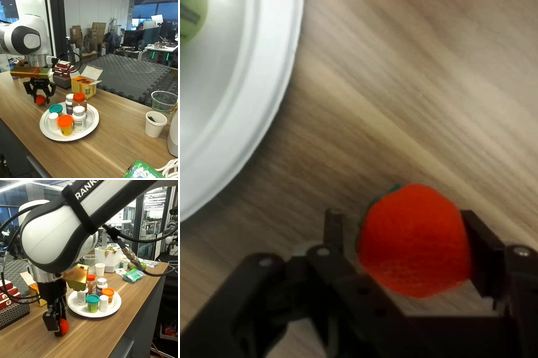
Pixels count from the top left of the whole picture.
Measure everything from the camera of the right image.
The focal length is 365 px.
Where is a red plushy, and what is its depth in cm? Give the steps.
Position in the image: (414, 244)
Edges: (391, 192), (433, 295)
Apparent size = sqrt((433 - 391)^2 + (295 - 192)^2) = 111 px
Real size ≈ 4.4 cm
Distance from the camera = focal length * real size / apparent size = 365 * 4.4 / 111 = 14.5 cm
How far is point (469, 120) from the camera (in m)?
0.166
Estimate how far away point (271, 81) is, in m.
0.140
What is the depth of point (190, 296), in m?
0.182
